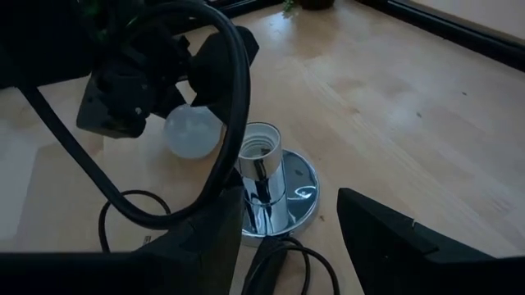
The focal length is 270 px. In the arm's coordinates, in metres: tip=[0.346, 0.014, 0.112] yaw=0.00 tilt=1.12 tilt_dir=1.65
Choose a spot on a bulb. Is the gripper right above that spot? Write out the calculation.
Bulb: pixel (192, 124)
Spot straight below the gripper: (305, 285)
Gap right in the picture ≈ -0.099 m
Gap up in the picture ≈ 0.144 m
Picture right, in the arm's axes = (cos(yaw), sin(yaw)) = (cos(0.00), sin(0.00)) = (1.000, 0.000)
Picture up, in the arm's axes = (-sin(yaw), cos(yaw)) = (0.000, 1.000)
Move = gap right · picture right + gap up · picture up = -0.099 · (1.000, 0.000) + 0.144 · (0.000, 1.000) = (-0.099, 0.144) m
Goal = tip + move = (0.346, 0.014) + (-0.099, 0.144) = (0.247, 0.158) m
Length of the move = √((-0.099)² + 0.144²) = 0.175 m
Lined up (within 0.02 m)? 0.175 ≥ 0.02, so no
